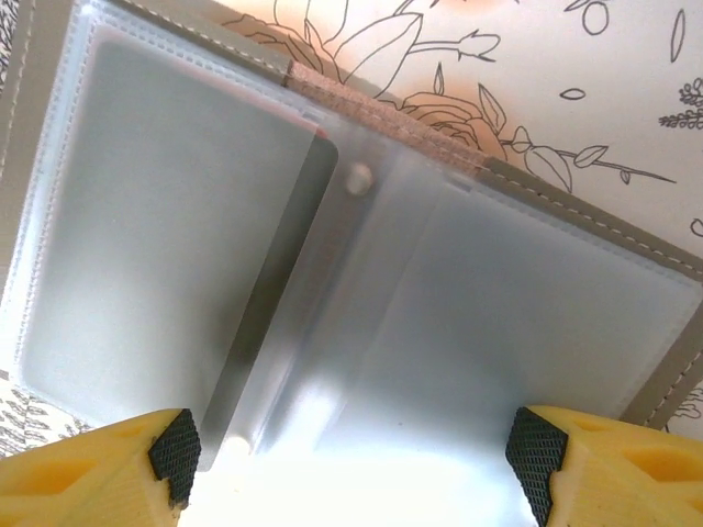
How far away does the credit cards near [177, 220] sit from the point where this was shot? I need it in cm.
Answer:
Approx. 9.0 cm.
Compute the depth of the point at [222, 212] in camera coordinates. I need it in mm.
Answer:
Approx. 88 mm.
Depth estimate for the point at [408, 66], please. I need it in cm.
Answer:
Approx. 8.6 cm.
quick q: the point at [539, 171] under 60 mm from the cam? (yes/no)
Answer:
No.
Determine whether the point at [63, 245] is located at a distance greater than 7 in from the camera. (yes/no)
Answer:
No.
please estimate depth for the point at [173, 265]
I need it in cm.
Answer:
Approx. 9.3 cm.
